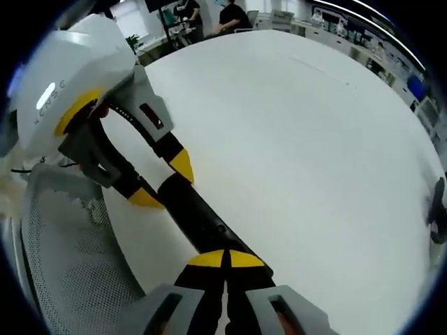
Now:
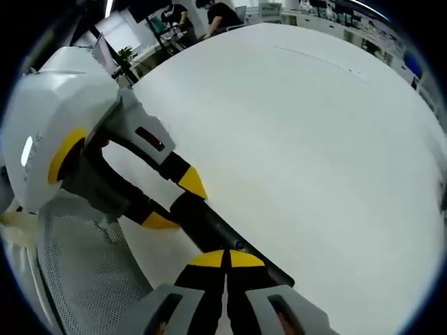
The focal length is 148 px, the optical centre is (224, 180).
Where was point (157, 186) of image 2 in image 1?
[147, 165]
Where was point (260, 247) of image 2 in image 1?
[244, 232]
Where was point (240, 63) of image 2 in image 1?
[244, 63]
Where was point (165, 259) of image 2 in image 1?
[147, 238]
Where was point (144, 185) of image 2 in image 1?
[135, 162]
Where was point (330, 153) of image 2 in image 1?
[319, 153]
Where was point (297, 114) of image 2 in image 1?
[292, 114]
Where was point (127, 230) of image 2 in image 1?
[111, 208]
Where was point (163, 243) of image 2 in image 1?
[147, 222]
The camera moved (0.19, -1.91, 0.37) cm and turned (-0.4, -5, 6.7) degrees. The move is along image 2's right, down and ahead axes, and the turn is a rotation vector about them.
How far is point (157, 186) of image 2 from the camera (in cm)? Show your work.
Same point in image 1: (147, 165)
Lens distortion: too large to triangulate
Estimated depth ≈ 19.6 cm
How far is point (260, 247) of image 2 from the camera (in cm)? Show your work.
Same point in image 1: (244, 232)
Lens distortion: too large to triangulate
Estimated depth ≈ 13.5 cm
